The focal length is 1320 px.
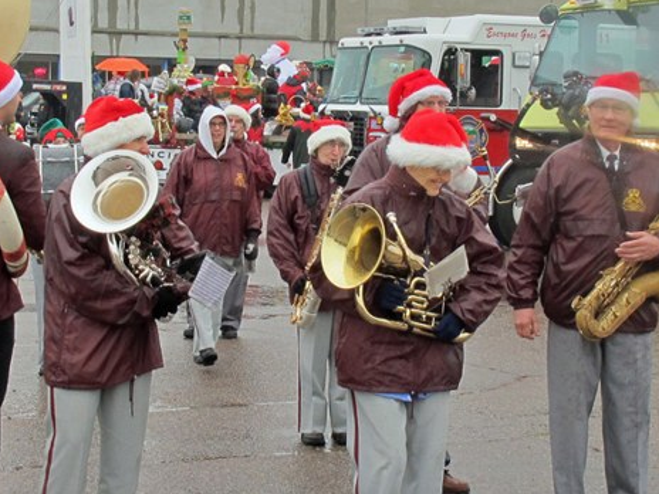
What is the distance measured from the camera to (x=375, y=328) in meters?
5.14

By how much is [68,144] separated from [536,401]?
3625 millimetres

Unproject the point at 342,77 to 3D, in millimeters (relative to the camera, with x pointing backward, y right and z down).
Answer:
(-20513, 210, -2637)

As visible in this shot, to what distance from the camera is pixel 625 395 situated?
5.83 metres

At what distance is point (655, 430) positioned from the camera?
25.7 feet

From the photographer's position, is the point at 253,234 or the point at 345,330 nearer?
the point at 345,330

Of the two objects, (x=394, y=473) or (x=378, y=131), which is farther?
(x=378, y=131)

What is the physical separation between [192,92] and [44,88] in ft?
8.79

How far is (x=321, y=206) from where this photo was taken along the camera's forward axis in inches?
306

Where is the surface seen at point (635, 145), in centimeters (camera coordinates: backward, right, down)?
(-588, 136, -45)

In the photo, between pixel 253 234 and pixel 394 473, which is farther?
pixel 253 234

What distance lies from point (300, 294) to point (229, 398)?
1331 mm

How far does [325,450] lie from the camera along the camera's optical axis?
726 centimetres

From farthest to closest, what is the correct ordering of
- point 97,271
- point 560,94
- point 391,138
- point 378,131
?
point 378,131, point 560,94, point 391,138, point 97,271

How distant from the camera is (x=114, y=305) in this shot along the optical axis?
4998 mm

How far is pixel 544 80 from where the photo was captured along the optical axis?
14.7 m

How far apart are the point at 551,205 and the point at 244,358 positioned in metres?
4.37

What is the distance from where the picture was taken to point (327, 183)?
790cm

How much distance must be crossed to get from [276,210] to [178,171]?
2.27 meters

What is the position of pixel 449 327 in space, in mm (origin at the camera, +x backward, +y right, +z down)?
(-5106, 463, 310)

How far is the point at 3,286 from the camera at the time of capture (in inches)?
220

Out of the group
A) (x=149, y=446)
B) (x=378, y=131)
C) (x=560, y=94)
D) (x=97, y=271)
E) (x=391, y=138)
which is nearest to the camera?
(x=97, y=271)

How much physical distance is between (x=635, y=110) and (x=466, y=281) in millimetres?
1322
